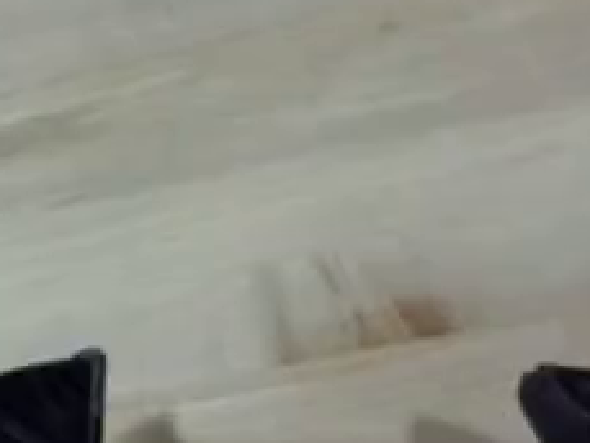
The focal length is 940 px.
Input: Estimate the camera's range to the spot at pixel <150, 415>.
(A) 317cm
(B) 39cm
(C) 78cm
(D) 157cm
Output: B
Input: distance from camera to the spot at pixel <488, 418>?
(A) 22cm
(B) 40cm
(C) 12cm
Output: B
Input: Please determine how far apart the spot at pixel <202, 68> and the spot at pixel <37, 186> are.
(A) 18cm
(B) 9cm
Output: B
Input: Tell me the distance between the camera and the spot at pixel <202, 68>.
(A) 24cm
(B) 44cm
Output: B
Input: distance from camera to the spot at pixel <37, 186>?
(A) 42cm
(B) 28cm
Output: A
Input: distance between the spot at pixel <142, 14> and the spot at pixel <32, 325>?
(A) 29cm
(B) 9cm
(C) 5cm
(D) 16cm
Output: D
Input: Work out how much farther the spot at pixel <142, 14> lies from the camera than the spot at pixel <467, 441> does.
(A) 3cm
(B) 12cm
(C) 6cm
Output: C
